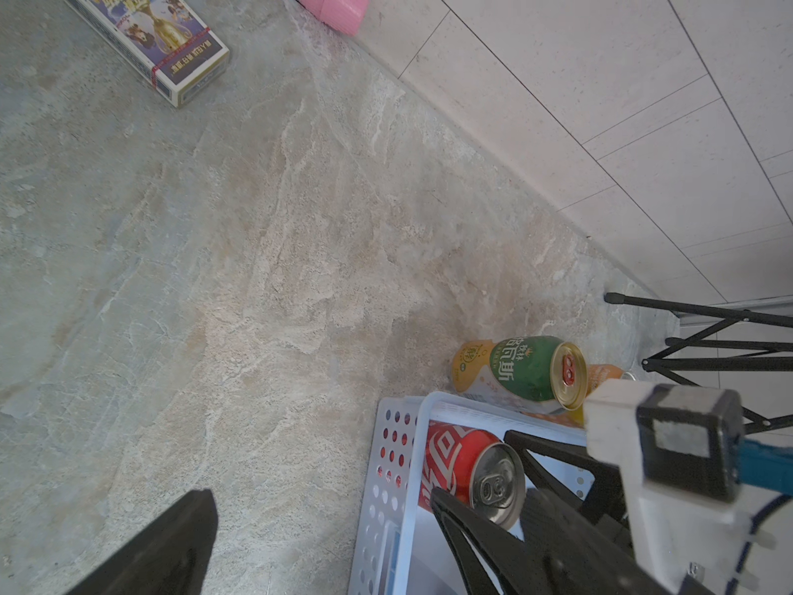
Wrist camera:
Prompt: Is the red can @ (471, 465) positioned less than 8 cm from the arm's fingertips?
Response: No.

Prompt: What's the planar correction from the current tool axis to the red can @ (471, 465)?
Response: 6.5 cm to the right; 8.9 cm down.

